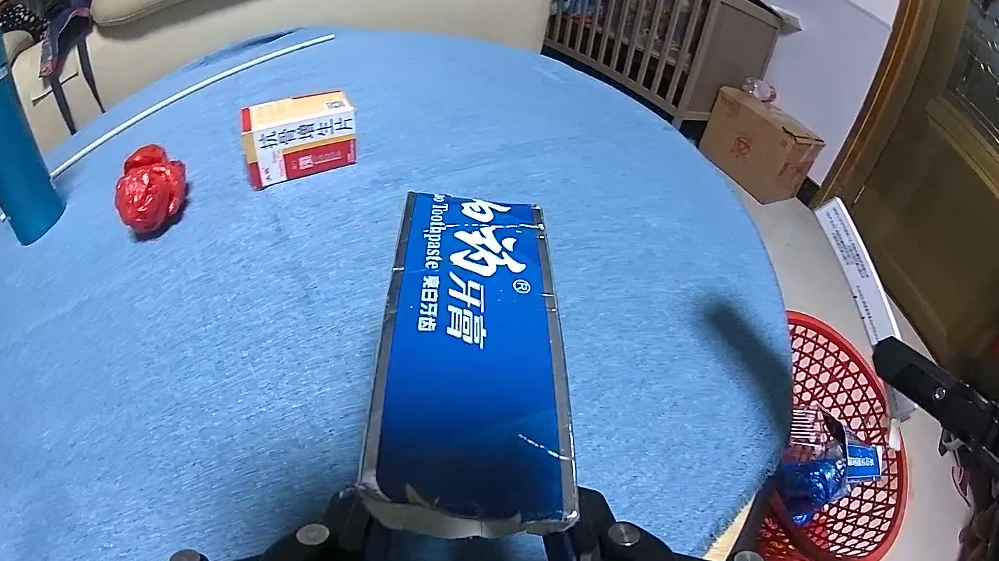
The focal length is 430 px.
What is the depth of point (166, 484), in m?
0.153
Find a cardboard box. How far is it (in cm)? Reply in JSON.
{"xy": [760, 143], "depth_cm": 139.2}
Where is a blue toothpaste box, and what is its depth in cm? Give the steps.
Position in the image: (474, 368)
Endpoints: (377, 358), (567, 381)
Apparent size = √((567 − 377)² + (381 − 358)²) = 191 px
Physical size ≈ 3.9 cm
Distance from the camera = focal length × physical size ÷ apparent size = 430 × 3.9 ÷ 191 = 8.8 cm
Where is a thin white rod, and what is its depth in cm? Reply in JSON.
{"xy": [181, 95], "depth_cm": 41.3}
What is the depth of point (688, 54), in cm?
132.5
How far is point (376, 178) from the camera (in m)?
0.289
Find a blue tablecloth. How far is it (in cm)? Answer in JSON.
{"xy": [147, 389], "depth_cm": 17.8}
